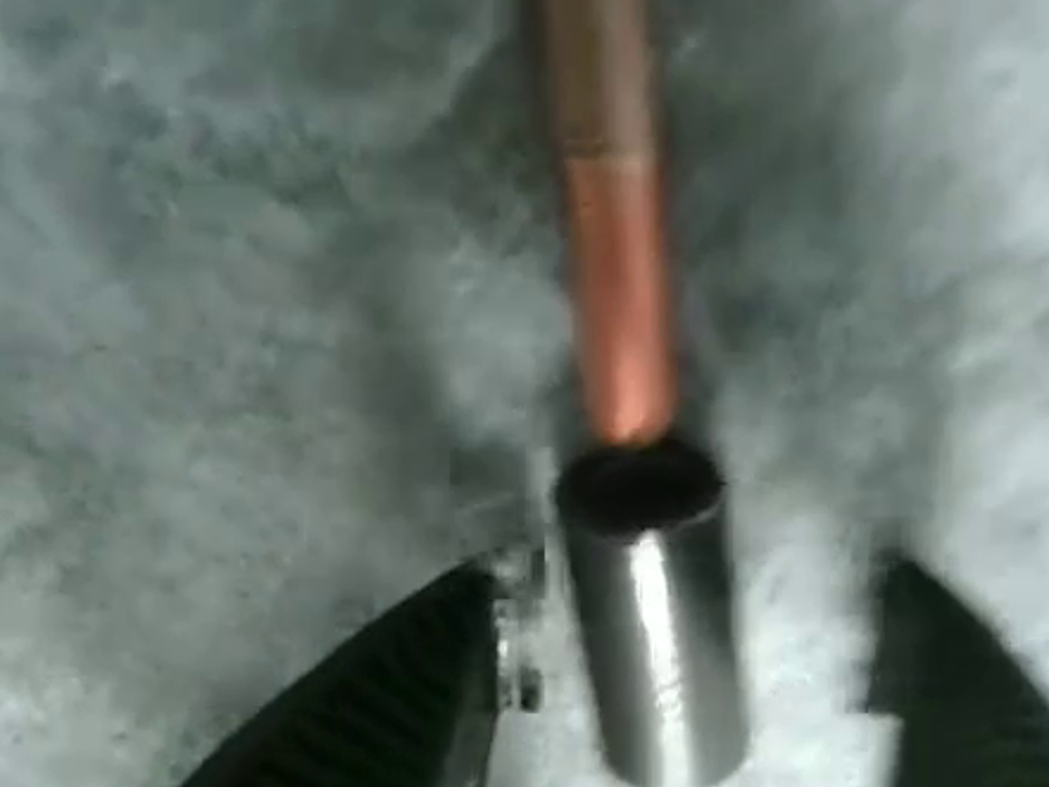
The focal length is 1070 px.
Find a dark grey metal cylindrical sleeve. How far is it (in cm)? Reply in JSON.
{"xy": [641, 507], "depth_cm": 10.7}
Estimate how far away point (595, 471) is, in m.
0.11
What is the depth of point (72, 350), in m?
0.11
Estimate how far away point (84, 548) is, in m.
0.12
